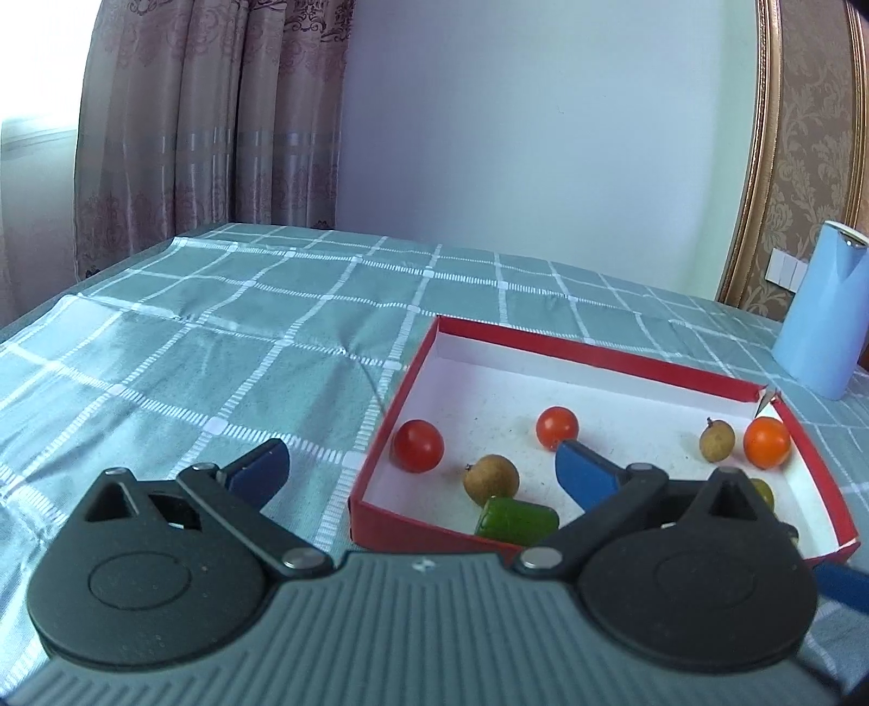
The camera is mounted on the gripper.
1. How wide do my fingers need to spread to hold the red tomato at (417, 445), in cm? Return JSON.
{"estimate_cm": 2.7}
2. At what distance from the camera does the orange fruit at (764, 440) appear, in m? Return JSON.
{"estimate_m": 0.217}
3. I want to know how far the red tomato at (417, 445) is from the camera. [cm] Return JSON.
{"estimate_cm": 20.2}
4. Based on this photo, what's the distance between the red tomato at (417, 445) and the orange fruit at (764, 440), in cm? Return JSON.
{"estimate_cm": 26.1}
